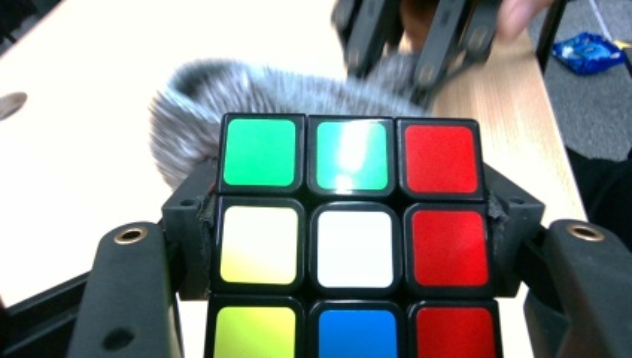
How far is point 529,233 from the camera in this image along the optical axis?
0.258 feet

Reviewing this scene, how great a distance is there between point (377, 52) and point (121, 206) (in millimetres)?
212

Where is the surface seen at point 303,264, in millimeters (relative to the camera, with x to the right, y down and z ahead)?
(-3, 20, 77)

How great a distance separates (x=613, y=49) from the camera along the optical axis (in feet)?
3.773

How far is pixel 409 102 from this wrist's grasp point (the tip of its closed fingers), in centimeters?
6.0

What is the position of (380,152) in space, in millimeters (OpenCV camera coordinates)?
(17, -7, 83)

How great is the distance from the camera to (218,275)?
0.076 m

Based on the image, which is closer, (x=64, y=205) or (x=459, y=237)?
(x=459, y=237)

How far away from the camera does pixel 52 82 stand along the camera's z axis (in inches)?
14.07

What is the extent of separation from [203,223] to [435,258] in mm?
56

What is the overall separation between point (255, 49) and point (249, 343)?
0.314 meters

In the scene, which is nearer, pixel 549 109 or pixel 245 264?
pixel 245 264

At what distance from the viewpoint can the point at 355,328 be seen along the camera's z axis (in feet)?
0.237

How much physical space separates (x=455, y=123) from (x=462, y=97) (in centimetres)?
18.9

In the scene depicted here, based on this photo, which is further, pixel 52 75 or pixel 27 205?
pixel 52 75

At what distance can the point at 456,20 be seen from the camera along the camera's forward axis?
13.2cm

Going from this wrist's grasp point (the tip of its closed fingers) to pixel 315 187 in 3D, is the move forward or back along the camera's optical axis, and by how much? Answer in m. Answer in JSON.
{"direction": "back", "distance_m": 0.031}

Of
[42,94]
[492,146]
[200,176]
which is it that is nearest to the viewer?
[200,176]

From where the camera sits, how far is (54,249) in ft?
0.750

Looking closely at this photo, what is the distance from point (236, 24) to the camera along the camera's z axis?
0.367 meters

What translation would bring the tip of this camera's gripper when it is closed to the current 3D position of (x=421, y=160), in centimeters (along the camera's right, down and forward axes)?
(1.7, -0.7, -2.9)

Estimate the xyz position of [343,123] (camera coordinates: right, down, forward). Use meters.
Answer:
(0.007, -0.015, 0.085)

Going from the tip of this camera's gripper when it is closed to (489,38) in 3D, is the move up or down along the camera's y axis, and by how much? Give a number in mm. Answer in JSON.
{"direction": "up", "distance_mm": 59}

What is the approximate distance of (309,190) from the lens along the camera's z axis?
81mm

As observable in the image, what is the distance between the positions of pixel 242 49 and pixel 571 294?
0.342 meters

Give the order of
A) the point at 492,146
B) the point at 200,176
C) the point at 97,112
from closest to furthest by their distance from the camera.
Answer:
the point at 200,176 < the point at 492,146 < the point at 97,112
